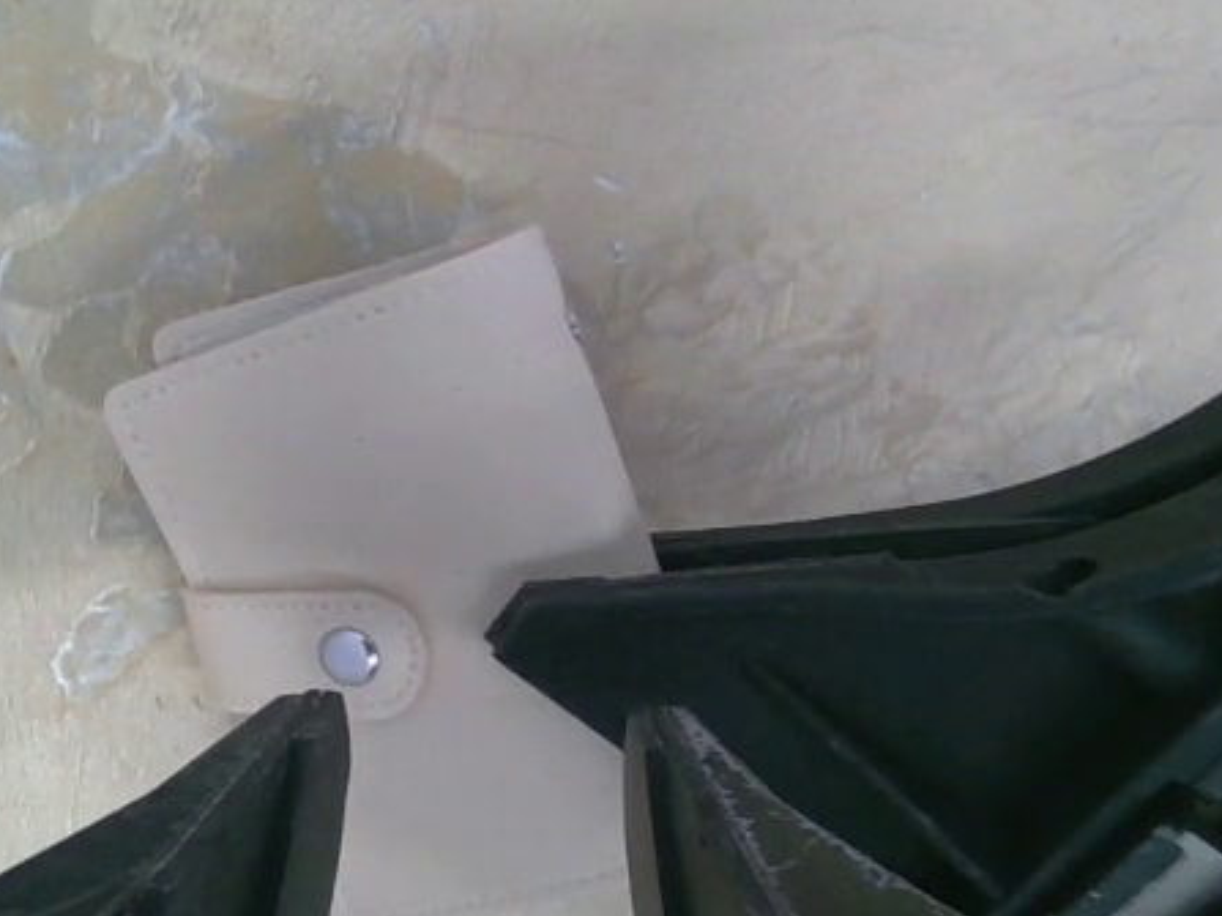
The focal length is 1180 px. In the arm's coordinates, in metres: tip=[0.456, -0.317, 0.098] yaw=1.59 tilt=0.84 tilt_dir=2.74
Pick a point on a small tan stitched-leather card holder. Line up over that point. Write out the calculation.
Small tan stitched-leather card holder: at (364, 482)
Going straight down, the gripper lands at: (379, 657)
Error right in the picture ≈ -0.002 m
Error up in the picture ≈ 0.028 m
Picture right, in the arm's axes = (cos(yaw), sin(yaw)) = (cos(1.59), sin(1.59)) = (-0.019, 1.000)
Picture up, in the arm's axes = (-sin(yaw), cos(yaw)) = (-1.000, -0.019)
Move = error right * picture right + error up * picture up = -0.002 * (-0.019, 1.000) + 0.028 * (-1.000, -0.019) = (-0.028, -0.003) m
Target = tip + move = (0.456, -0.317) + (-0.028, -0.003) = (0.428, -0.320) m
Length of the move = sqrt((-0.028)^2 + (-0.003)^2) = 0.028 m
Lined up already (within 0.02 m)? 0.028 >= 0.02, so no
